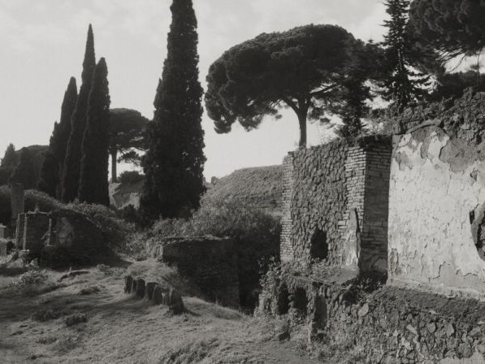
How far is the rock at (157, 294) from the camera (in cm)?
1082.0
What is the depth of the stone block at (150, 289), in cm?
1125.8
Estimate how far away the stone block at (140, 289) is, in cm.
1156.2
